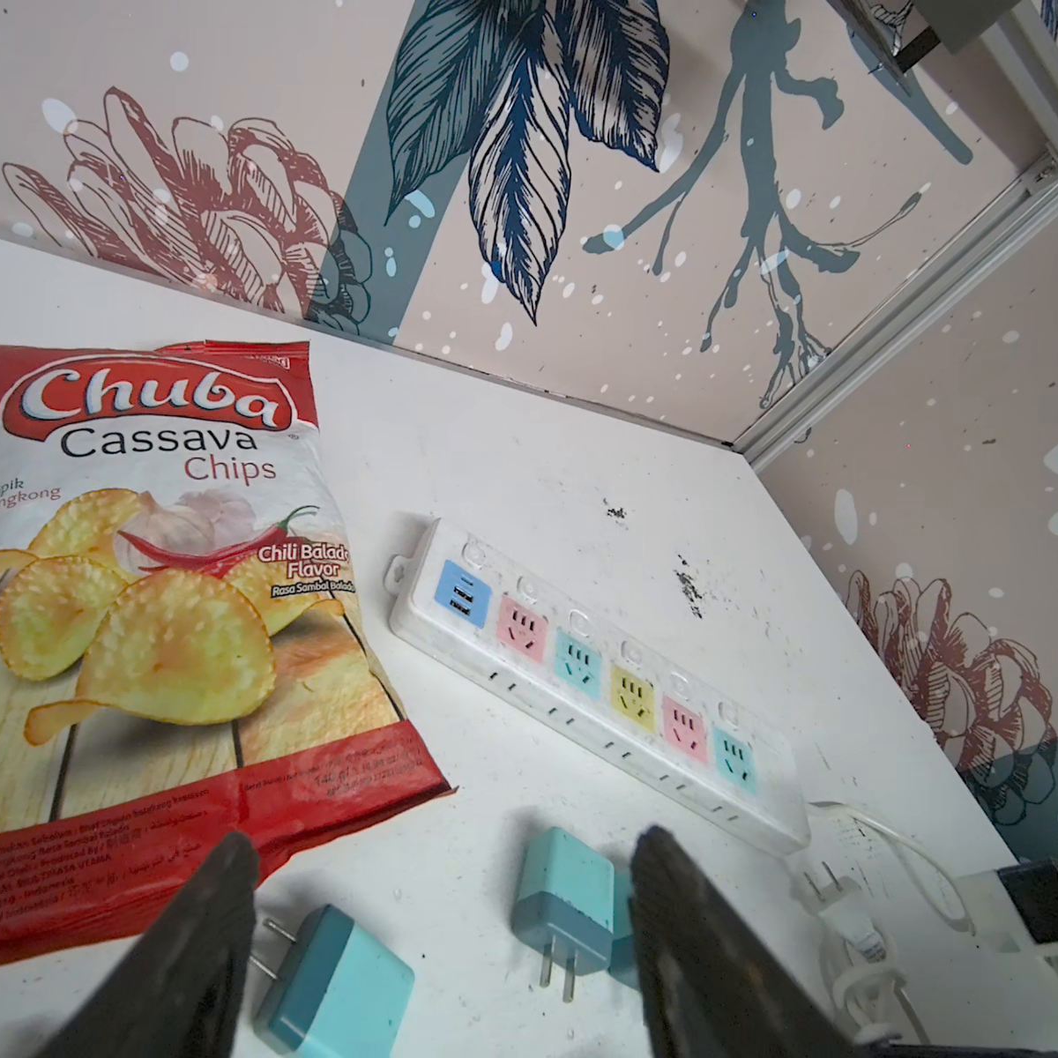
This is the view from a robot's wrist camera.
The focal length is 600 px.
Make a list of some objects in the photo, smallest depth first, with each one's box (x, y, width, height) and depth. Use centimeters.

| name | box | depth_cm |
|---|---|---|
| teal power adapter | [253, 905, 161, 153] | 21.3 |
| teal power adapter | [511, 828, 104, 174] | 27.2 |
| white power strip | [385, 519, 424, 336] | 35.0 |
| white power plug | [805, 863, 122, 182] | 36.9 |

